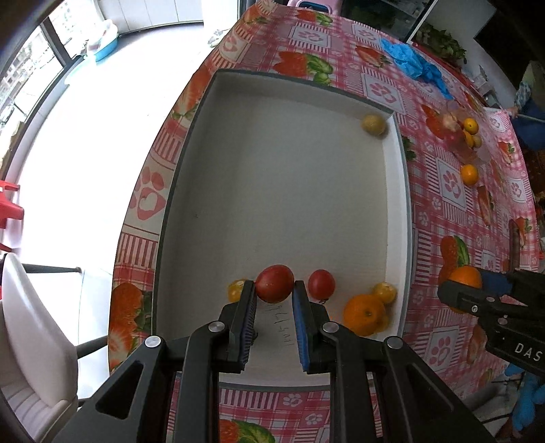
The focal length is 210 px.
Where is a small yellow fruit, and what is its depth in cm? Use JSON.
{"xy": [373, 123], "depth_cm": 20.7}
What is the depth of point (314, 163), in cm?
20.6
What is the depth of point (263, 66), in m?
0.231
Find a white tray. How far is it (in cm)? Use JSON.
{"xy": [281, 177], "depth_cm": 19.9}
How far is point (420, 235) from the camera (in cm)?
21.3
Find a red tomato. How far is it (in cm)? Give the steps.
Pixel: (275, 280)
Edge pixels: (256, 288), (294, 279)
Apparent size = sqrt((294 - 256)^2 + (288 - 279)^2) = 39 px
Actual size ≈ 2.2 cm
Distance = focal length * actual size / apparent size = 210 * 2.2 / 39 = 11.8 cm
